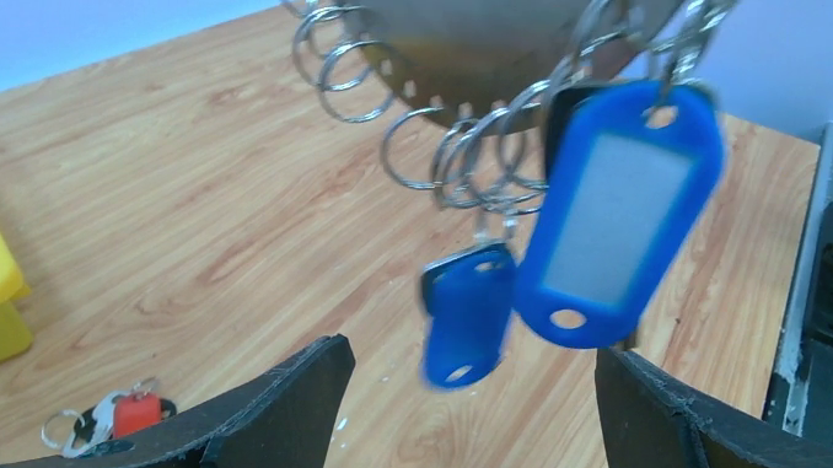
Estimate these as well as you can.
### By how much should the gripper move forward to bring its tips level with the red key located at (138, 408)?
46 mm from the fingertips.

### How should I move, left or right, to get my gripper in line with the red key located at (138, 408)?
Going by the photo, left.

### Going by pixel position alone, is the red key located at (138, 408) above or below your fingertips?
The red key located at (138, 408) appears below the fingertips in the frame.

